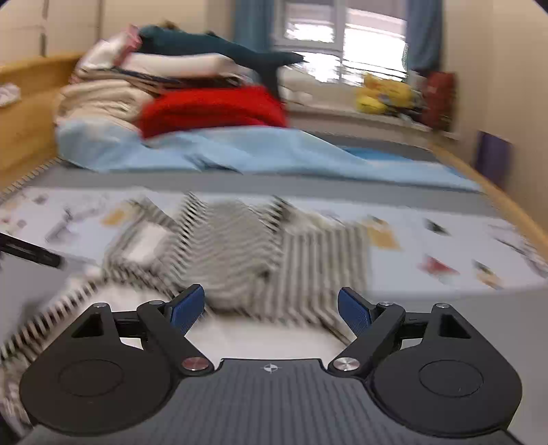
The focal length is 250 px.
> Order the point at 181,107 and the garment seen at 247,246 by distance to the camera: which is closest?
The garment seen at 247,246
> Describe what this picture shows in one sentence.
A gripper with two black jaws is open in front of a bed with a patterned sheet and loose cloth spread on it, with stacked fabrics and a bright window behind.
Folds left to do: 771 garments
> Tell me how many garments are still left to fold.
771 garments
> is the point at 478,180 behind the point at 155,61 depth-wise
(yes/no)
No
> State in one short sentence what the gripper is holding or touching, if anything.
The gripper's jaws are apart and nothing appears to be held between them.
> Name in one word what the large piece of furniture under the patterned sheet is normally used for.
Sleeping
